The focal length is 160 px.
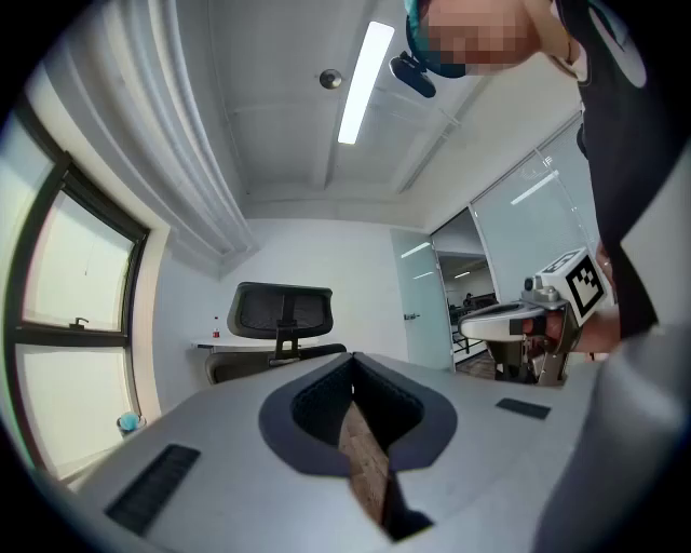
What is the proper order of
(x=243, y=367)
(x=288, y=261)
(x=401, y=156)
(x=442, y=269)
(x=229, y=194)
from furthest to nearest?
1. (x=442, y=269)
2. (x=401, y=156)
3. (x=288, y=261)
4. (x=229, y=194)
5. (x=243, y=367)

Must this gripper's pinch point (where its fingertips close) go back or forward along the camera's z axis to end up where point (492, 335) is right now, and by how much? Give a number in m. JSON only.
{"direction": "forward", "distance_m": 0.023}

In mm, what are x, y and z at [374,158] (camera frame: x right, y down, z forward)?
(426, -1935, 2343)

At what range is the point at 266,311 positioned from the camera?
43.8 centimetres

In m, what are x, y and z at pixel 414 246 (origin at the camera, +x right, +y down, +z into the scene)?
(1.084, -0.465, 2.560)

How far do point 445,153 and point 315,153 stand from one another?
2.11 metres

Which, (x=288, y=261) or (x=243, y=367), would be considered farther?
(x=288, y=261)

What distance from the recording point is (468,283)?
310.3cm

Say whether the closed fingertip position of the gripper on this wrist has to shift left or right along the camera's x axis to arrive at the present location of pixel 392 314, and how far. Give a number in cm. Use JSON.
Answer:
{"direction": "right", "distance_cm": 60.0}

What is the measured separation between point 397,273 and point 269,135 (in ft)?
8.59

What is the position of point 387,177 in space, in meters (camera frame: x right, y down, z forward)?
(0.744, -1.874, 2.818)

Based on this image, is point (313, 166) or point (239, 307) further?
point (313, 166)

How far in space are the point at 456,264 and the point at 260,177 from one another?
4083 millimetres

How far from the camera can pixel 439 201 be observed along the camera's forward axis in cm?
240.8

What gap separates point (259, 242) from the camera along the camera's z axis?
204.6 centimetres

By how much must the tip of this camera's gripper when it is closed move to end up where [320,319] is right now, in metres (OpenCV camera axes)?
(-0.105, 0.099, 0.434)

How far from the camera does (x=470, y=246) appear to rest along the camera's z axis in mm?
3014

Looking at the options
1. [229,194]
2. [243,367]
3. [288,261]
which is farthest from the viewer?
[288,261]

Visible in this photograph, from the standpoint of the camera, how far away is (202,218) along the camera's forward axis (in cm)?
121.6

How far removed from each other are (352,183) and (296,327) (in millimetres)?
3039

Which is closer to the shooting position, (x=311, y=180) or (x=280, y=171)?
(x=280, y=171)

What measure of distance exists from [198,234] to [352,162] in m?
2.44

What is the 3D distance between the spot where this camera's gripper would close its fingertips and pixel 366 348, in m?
2.06

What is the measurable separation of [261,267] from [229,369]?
1.78 meters

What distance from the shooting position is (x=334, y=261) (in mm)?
2198

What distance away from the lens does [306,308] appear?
497mm

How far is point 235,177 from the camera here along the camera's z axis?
185.1 centimetres
